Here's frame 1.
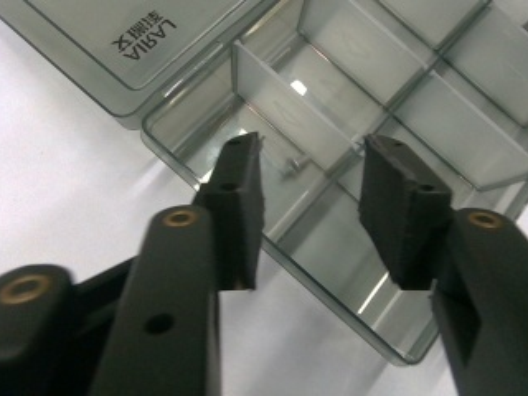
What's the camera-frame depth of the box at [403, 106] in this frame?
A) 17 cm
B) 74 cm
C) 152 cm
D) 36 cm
A
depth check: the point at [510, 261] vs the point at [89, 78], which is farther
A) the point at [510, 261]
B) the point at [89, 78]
B
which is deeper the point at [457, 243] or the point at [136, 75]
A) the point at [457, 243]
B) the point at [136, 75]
B
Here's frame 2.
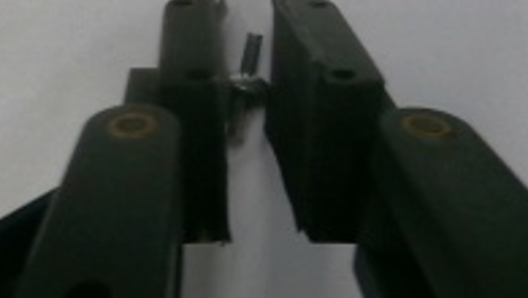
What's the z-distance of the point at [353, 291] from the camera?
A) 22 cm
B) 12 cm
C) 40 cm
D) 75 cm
B
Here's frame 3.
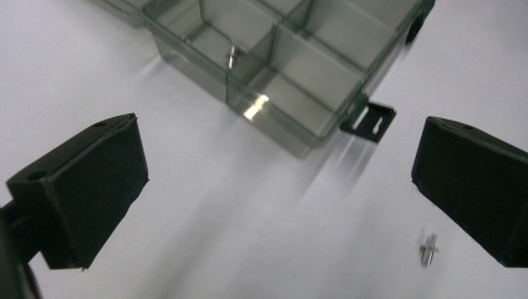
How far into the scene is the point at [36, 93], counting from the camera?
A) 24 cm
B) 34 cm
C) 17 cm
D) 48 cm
C
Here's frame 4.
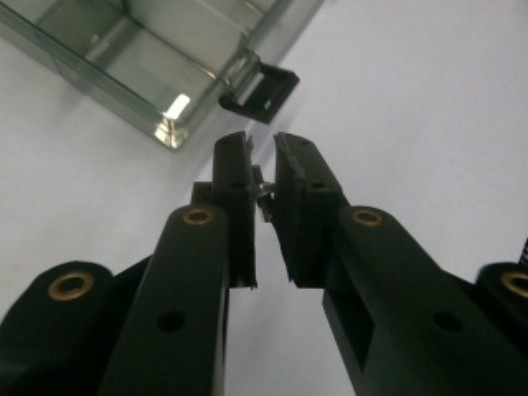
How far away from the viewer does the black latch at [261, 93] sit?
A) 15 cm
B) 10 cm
A
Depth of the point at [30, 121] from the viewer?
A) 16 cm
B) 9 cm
A
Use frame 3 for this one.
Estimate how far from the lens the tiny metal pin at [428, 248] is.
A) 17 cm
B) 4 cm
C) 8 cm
A
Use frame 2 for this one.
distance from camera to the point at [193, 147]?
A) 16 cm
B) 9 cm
B
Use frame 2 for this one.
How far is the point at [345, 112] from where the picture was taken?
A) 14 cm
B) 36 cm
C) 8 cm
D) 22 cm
C
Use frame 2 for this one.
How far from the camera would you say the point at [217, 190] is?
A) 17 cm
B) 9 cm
B
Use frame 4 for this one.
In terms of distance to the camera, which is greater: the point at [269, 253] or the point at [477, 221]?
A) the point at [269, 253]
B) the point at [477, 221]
B
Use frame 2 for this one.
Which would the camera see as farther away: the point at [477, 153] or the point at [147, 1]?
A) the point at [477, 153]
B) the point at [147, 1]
B
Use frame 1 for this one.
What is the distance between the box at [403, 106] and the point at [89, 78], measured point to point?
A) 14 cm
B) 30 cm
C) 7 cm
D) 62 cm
A
